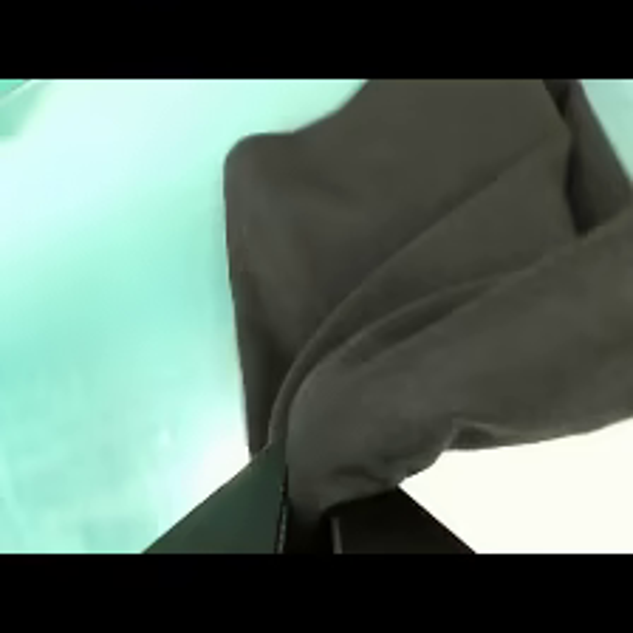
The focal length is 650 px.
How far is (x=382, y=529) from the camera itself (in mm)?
111

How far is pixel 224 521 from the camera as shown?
117 mm

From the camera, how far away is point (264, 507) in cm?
12.1

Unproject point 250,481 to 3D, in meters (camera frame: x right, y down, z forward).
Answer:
(-0.005, 0.027, 0.132)

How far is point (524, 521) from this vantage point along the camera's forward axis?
34.1cm

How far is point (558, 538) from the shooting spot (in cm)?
33.7

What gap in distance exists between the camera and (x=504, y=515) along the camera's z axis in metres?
0.344

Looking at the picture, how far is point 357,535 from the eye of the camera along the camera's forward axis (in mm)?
112

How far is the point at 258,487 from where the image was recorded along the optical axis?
129mm

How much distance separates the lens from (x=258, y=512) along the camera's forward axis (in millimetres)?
118
